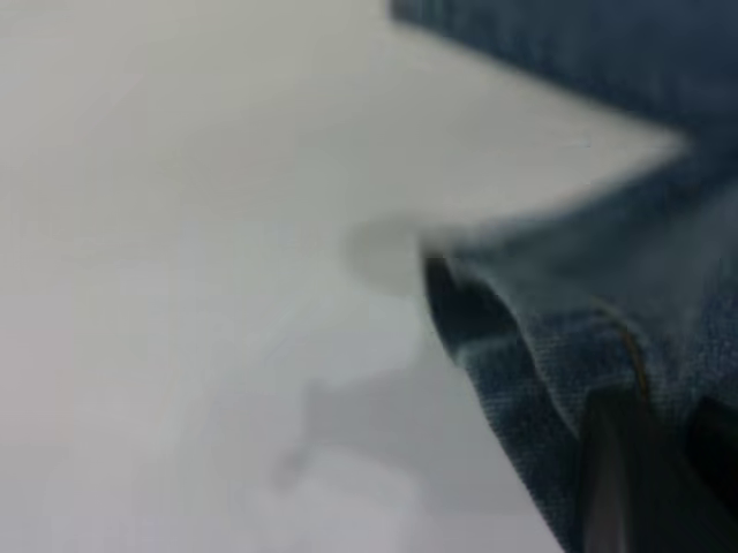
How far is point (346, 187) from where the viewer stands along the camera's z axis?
0.941 feet

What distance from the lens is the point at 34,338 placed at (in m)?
0.31

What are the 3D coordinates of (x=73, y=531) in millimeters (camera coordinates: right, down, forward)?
(-126, 103, 296)

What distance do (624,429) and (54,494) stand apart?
26.5cm

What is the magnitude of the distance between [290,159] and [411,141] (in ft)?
0.17

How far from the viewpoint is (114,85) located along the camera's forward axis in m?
0.32

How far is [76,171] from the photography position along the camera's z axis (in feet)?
1.03

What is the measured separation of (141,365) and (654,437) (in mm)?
242

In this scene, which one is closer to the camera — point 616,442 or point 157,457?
point 616,442

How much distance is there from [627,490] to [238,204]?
0.772 ft

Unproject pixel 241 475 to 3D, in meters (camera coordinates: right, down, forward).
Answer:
(-0.056, 0.079, 0.291)

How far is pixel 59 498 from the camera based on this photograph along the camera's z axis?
0.30 meters

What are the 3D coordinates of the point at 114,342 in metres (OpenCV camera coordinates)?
(-0.112, 0.025, 0.304)

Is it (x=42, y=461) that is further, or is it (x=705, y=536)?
(x=42, y=461)

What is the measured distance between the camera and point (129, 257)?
0.31m

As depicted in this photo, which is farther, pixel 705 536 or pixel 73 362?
pixel 73 362

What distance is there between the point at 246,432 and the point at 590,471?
0.663 feet

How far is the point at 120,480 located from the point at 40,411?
0.05 meters

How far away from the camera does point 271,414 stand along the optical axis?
29.0 centimetres

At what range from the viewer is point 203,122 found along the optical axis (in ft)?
1.00

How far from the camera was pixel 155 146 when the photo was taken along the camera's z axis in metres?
0.31
